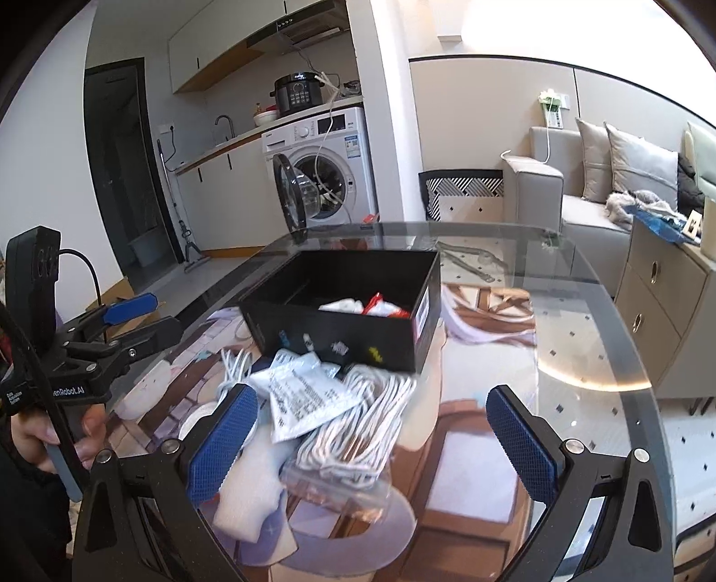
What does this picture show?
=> It shows a glass-topped table in a home with a black open box and a pile of white cords and packets on it, seen between the jaws of a gripper.
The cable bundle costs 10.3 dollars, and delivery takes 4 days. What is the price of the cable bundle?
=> 10.3 dollars
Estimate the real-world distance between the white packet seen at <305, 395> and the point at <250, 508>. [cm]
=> 9.4
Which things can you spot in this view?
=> A black box, white cords, a white packet, a glass-topped table, a washing machine, a sofa with cushions, a cabinet and grippers.
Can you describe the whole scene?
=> A black open box stands on a glass-topped table with a colorful printed surface, with bundled white cords and a white packet in front of it. A hand holds another black gripper device on the left. Behind the table are a kitchen counter with a washing machine and a light-colored sofa with cushions.
